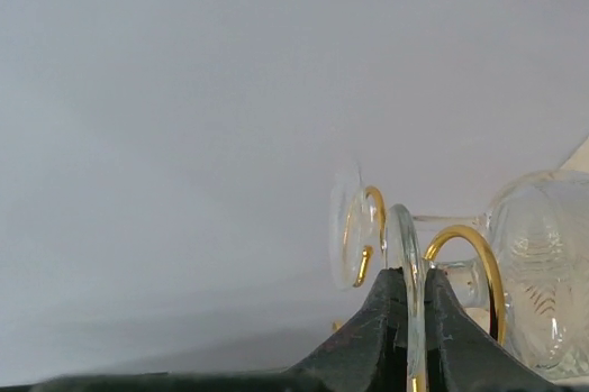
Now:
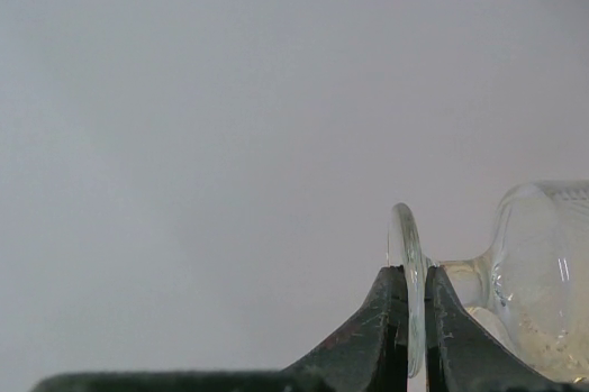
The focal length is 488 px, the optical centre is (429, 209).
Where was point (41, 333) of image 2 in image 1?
[10, 229]
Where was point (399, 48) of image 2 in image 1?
out of view
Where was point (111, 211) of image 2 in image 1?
out of view
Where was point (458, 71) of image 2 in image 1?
out of view
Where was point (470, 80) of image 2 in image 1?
out of view
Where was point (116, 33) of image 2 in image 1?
out of view
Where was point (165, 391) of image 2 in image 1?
on the gripper
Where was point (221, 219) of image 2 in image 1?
[135, 92]
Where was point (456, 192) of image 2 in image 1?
[422, 18]
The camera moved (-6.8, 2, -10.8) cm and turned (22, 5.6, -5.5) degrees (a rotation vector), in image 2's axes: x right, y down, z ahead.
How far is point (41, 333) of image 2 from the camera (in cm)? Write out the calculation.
Same point in image 1: (10, 229)
Lens distortion: too large to triangulate
Depth by eye ≈ 54.0 cm
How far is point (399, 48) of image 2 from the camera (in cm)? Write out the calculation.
Same point in image 1: out of view, so can't triangulate
Depth by eye ≈ 42.4 cm
